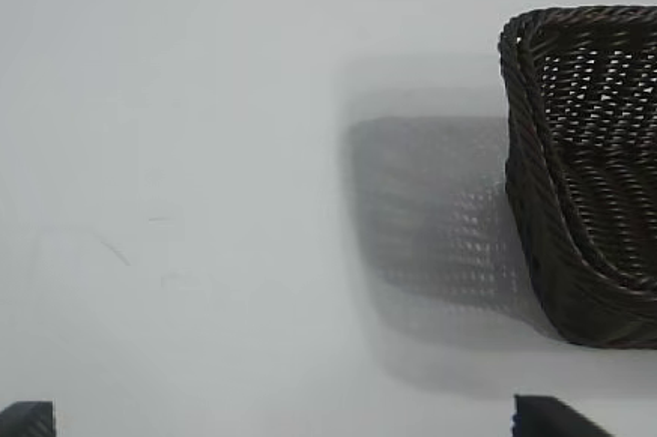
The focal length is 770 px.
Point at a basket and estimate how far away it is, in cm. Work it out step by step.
Position in the image: (636, 101)
Edge pixels: (630, 8), (630, 347)
Size in pixels = 347 − 8 = 339 px
Real size ≈ 18.9 cm
Distance = focal length × real size ÷ size in pixels = 770 × 18.9 ÷ 339 = 42.9 cm
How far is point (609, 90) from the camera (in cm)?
46.3
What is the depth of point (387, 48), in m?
0.562
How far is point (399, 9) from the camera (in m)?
0.592
